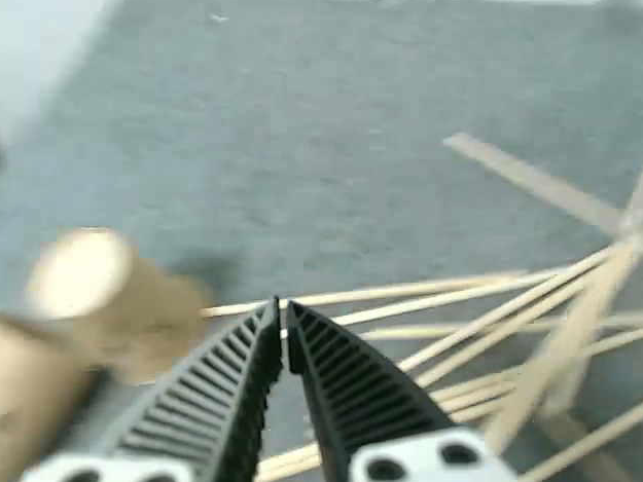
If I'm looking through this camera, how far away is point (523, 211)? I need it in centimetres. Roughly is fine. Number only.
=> 28
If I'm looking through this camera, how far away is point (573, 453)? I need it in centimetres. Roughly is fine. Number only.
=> 22
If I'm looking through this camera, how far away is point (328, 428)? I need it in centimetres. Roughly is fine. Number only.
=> 8
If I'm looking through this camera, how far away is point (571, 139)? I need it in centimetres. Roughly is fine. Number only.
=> 31
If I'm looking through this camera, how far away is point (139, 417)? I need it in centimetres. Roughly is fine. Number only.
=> 8
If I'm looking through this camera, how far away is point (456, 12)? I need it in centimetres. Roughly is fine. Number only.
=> 36
